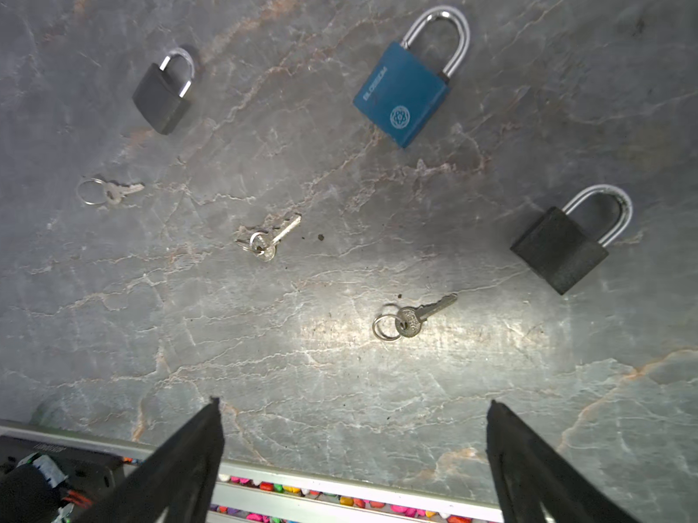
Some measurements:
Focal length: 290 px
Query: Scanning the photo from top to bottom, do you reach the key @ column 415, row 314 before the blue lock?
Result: No
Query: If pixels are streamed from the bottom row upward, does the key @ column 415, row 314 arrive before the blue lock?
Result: Yes
